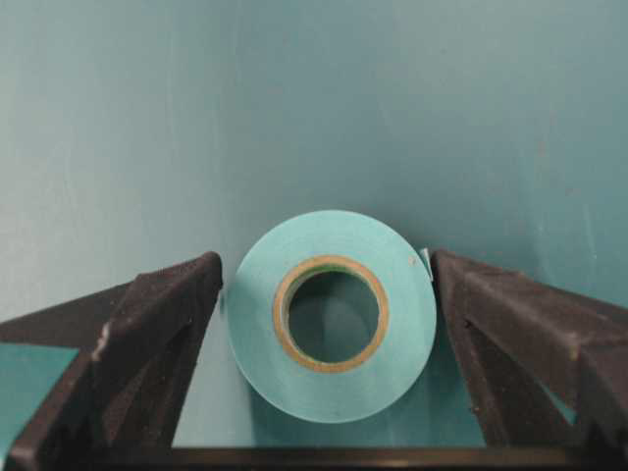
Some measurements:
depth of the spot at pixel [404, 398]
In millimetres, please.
166 millimetres
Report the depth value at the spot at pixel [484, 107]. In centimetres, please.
17.9 centimetres
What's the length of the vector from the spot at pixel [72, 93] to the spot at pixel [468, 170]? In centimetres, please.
12.2 centimetres
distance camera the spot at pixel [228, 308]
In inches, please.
6.6 inches
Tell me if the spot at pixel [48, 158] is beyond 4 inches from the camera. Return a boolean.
true
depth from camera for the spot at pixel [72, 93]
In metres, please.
0.197 metres
